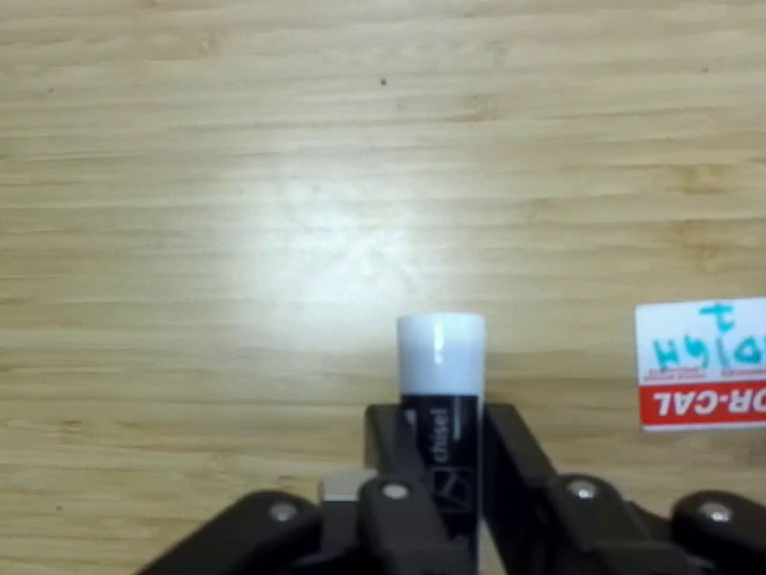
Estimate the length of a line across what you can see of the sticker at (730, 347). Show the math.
Actual size ~ 3.7 cm
Edges: (728, 299), (734, 427)
Apparent size = sqrt((734 - 728)**2 + (427 - 299)**2) = 128 px
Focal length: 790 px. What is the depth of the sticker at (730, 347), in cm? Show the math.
Depth = focal length * actual size / apparent size = 790 * 3.7 / 128 = 22.8 cm
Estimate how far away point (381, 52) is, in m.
0.239
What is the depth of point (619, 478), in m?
0.237
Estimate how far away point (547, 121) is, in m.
0.233
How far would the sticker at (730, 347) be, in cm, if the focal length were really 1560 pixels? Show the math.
Depth = focal length * actual size / apparent size = 1560 * 3.7 / 128 = 45.1 cm
